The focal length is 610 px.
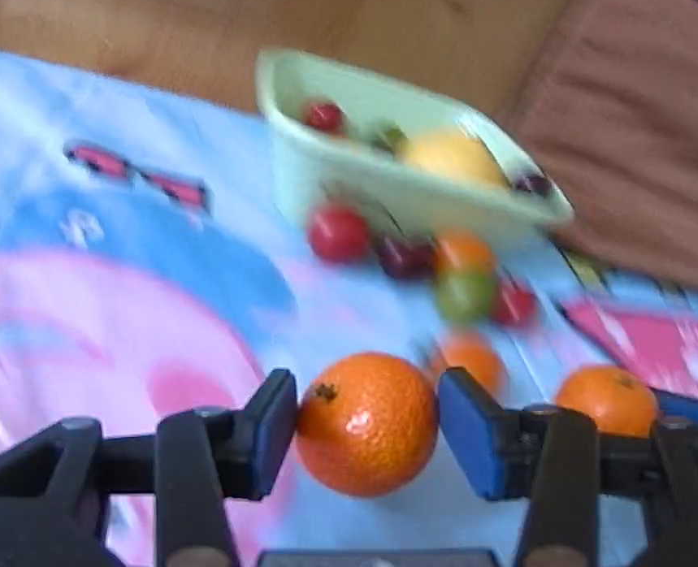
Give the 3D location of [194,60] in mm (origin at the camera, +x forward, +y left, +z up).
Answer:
(409, 114, 160)

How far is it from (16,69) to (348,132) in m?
0.229

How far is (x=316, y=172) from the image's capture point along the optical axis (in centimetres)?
27.1

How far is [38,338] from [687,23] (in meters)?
0.525

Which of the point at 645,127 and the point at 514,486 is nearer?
the point at 514,486

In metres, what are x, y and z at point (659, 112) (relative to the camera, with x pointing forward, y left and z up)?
(0.479, -0.279, 0.151)

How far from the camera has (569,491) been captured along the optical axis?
0.246ft

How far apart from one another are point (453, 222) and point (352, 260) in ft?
0.177

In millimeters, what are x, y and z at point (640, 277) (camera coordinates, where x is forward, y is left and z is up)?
(400, -209, 2)

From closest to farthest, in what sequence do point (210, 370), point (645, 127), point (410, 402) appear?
point (410, 402)
point (210, 370)
point (645, 127)

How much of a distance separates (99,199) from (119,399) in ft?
0.369

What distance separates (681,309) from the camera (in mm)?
384

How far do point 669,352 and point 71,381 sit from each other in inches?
12.43

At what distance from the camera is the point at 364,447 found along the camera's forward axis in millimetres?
141

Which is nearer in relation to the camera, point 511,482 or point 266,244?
point 511,482

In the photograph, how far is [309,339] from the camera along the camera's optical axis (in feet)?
0.762

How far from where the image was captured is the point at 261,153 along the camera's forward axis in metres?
0.348

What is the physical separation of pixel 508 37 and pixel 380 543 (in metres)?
0.405

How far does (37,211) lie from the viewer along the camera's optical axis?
0.230 m

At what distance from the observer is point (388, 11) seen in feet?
1.381

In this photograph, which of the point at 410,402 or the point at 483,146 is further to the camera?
the point at 483,146

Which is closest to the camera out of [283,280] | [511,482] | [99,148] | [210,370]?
[511,482]

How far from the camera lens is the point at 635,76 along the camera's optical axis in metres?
0.455
